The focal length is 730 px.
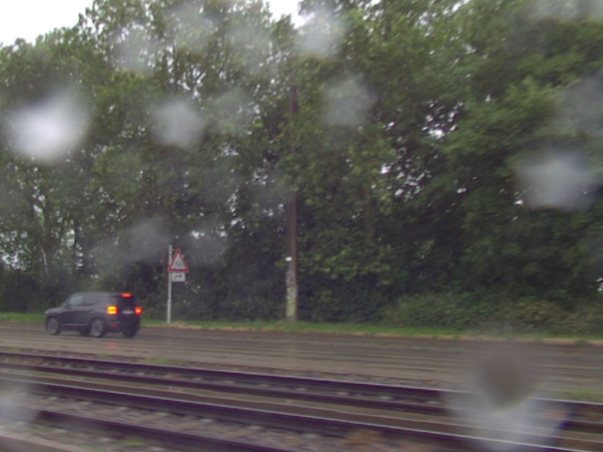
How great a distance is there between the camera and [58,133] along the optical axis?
3420cm

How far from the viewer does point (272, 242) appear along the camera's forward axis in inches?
1239

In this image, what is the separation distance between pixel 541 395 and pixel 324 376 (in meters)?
2.92

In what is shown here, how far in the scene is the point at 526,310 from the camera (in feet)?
81.5

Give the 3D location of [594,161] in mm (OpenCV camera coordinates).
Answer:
(7654, -1617, 21250)

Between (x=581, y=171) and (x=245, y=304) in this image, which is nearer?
(x=581, y=171)

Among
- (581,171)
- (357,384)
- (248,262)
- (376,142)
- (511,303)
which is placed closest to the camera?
(357,384)

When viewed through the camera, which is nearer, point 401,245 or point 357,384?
point 357,384

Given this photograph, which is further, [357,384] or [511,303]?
[511,303]

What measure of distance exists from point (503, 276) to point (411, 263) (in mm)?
6083

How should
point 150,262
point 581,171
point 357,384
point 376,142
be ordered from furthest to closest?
1. point 150,262
2. point 376,142
3. point 581,171
4. point 357,384

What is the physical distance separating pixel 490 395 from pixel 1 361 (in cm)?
838

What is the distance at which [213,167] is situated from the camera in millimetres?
30053

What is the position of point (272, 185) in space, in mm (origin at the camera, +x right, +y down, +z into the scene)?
(-1280, -1607, 30852)

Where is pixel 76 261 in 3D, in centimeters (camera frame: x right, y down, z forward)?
(-1403, 208, 4406)

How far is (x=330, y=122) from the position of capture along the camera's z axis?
1044 inches

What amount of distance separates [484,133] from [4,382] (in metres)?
16.7

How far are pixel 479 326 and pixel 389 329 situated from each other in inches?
113

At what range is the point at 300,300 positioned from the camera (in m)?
31.0

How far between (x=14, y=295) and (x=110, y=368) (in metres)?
37.3

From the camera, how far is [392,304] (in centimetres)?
2818

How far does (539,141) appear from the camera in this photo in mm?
24162

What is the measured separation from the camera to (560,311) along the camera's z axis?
2456 centimetres
